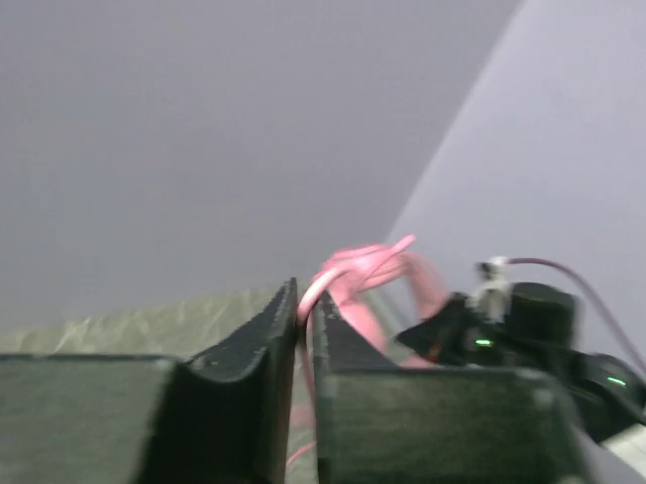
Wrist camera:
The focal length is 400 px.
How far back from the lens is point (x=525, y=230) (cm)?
About 78.7 cm.

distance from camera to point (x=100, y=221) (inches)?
About 24.8 in.

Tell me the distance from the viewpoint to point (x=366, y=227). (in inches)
About 40.0 in.

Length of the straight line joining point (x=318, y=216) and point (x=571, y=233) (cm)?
About 49.9 cm.

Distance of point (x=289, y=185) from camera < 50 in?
Yes.

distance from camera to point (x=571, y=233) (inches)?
About 28.3 in.

